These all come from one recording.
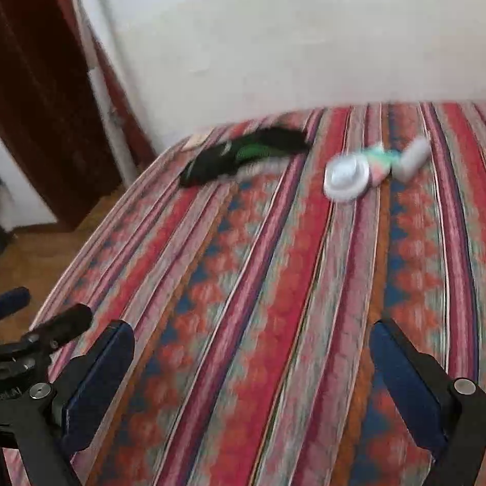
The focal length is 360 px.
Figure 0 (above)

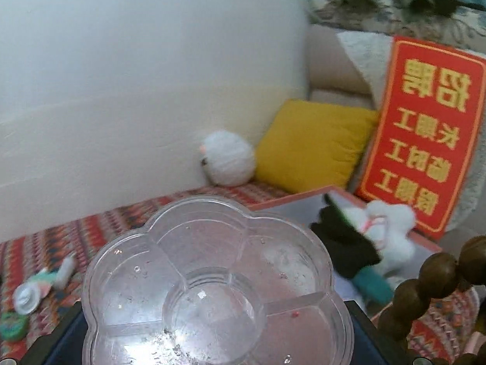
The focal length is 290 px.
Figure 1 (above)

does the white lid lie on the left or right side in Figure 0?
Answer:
Right
